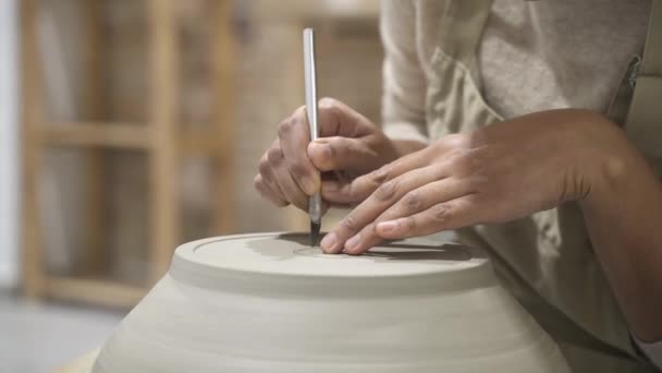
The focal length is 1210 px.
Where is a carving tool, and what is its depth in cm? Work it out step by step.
Position in the image: (313, 127)
Opposite edges: (308, 28), (315, 244)
Span in pixels = sqrt((315 - 308)^2 + (244 - 28)^2) = 216 px
Actual span: about 13.5 cm
Distance = focal length * actual span / span in pixels = 1210 * 13.5 / 216 = 75.6 cm
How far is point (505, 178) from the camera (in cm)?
69.9
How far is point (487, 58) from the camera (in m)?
0.86
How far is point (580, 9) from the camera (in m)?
0.80
